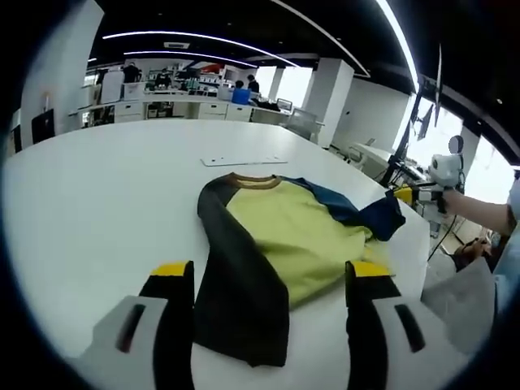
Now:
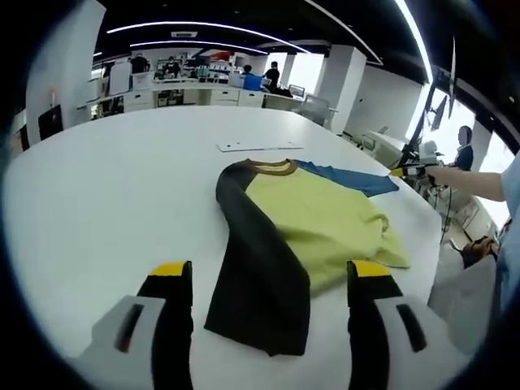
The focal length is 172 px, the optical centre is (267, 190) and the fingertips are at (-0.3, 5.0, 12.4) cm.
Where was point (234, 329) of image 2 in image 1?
[215, 340]
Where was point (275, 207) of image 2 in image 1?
[254, 221]
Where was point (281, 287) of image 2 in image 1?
[259, 299]
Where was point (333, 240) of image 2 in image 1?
[312, 253]
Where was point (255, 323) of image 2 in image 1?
[235, 334]
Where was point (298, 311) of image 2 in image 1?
[276, 323]
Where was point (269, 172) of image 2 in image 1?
[251, 187]
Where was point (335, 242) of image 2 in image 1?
[314, 255]
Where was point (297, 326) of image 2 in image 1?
[276, 337]
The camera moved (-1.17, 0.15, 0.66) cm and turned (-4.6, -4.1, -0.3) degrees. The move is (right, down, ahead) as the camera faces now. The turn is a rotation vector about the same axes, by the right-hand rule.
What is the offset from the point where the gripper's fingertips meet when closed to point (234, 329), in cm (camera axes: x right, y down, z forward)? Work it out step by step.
Match in image 1: (215, 340)
Lens distortion: too large to triangulate
Depth ≈ 12.7 cm
Right of the camera ≈ -3.3 cm
Down from the camera ≈ 13.9 cm
Offset = (right, down, depth) - fingertips = (-3.3, 13.9, 12.7) - (-0.3, 5.0, 12.4) = (-3.0, 8.9, 0.3) cm
Between the fingers? no
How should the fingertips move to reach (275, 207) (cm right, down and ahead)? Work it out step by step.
Match in image 1: (254, 221)
Lens distortion: small
Without the rotation = (254, 221) rotated by (4.6, 4.1, 0.3) degrees = (266, 207)
Disparity in x = 266 - 275 = -9 px, too small to triangulate
Depth ≈ 29.5 cm
Right of the camera ≈ 1.2 cm
Down from the camera ≈ 2.9 cm
Offset = (right, down, depth) - fingertips = (1.2, 2.9, 29.5) - (-0.3, 5.0, 12.4) = (1.5, -2.1, 17.1) cm
Between the fingers? no
